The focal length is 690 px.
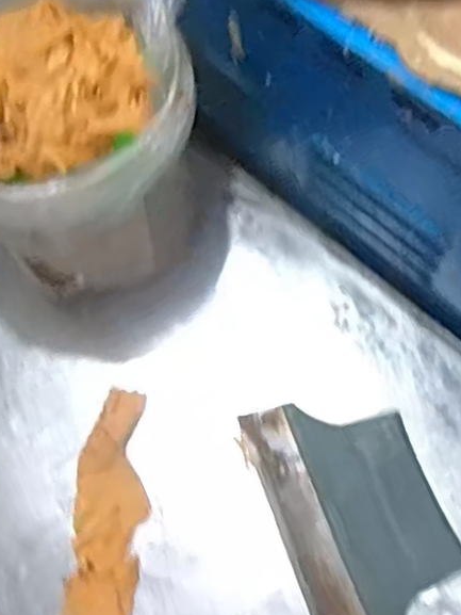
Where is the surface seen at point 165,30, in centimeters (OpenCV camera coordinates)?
(-4.3, -18.4, 45.5)

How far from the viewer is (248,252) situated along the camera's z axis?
63.6 centimetres

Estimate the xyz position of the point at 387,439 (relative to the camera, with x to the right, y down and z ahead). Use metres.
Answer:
(0.125, 0.106, 0.552)

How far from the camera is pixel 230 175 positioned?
0.675 metres

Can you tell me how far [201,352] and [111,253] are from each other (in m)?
0.127

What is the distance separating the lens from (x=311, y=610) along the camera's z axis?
1.705 ft

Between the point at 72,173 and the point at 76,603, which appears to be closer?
the point at 72,173

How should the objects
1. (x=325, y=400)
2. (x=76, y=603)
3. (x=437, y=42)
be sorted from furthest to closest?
(x=325, y=400) > (x=76, y=603) > (x=437, y=42)

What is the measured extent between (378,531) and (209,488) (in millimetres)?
137

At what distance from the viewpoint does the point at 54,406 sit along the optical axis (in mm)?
591

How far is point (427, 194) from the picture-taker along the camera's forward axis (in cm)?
49.3

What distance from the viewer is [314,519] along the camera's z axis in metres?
0.541

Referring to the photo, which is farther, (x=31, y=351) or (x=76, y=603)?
(x=31, y=351)

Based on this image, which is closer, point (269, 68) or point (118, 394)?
point (269, 68)

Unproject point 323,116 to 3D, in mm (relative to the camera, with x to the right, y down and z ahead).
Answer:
(70, -145, 519)

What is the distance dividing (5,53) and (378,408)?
1.291 ft

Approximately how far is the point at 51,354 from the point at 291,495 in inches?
9.41

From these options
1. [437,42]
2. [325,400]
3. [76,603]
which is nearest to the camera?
[437,42]

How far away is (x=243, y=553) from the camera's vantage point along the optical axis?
541mm

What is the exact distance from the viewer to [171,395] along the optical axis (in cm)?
59.2

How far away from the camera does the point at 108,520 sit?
21.67 inches

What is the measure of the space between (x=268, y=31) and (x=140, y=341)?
0.922ft

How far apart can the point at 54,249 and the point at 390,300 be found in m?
0.293
